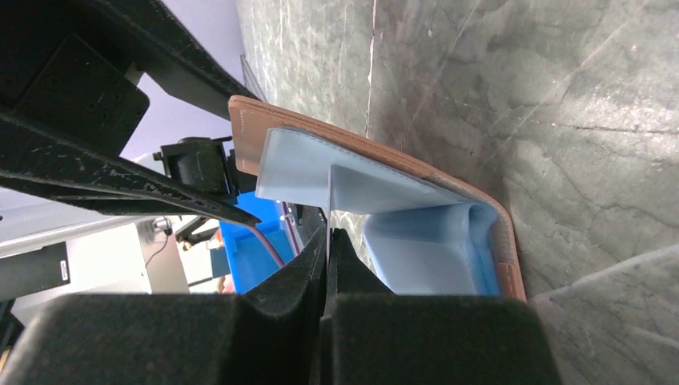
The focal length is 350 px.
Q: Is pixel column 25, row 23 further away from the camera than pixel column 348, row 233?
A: No
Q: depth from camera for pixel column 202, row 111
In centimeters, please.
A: 70.3 cm
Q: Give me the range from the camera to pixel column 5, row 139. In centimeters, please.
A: 10.0 cm
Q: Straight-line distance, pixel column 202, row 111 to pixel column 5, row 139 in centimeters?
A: 64.8 cm
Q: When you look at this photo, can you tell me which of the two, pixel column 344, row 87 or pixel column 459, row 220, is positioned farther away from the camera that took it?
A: Pixel column 344, row 87
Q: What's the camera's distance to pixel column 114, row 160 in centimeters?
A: 11.7 cm
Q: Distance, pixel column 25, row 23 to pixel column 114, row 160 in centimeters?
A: 5.3 cm
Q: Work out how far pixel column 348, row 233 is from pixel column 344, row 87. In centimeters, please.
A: 11.8 cm
